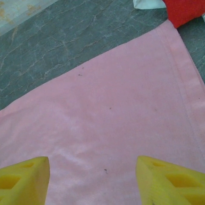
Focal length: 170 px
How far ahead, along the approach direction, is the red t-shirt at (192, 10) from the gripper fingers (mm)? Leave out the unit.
135
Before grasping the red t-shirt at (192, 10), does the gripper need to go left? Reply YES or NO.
NO.
